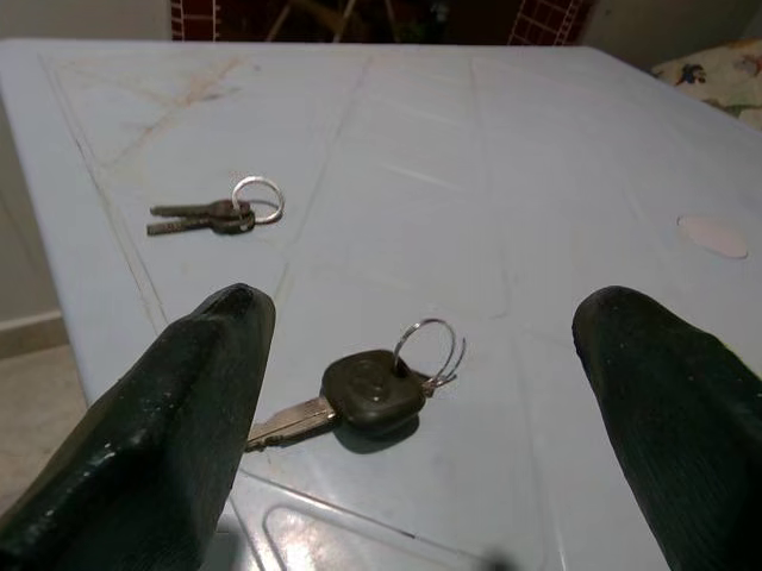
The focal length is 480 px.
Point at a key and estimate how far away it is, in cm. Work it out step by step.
Pixel: (242, 225)
Opposite edges: (148, 232), (253, 221)
Size in the image = sqrt((253 - 148)^2 + (232 - 221)^2) = 106 px
Real size ≈ 4.8 cm
Distance from the camera = focal length * real size / size in the image = 480 * 4.8 / 106 = 21.7 cm
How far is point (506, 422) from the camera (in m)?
0.183
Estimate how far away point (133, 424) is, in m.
0.058
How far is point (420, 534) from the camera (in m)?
0.145
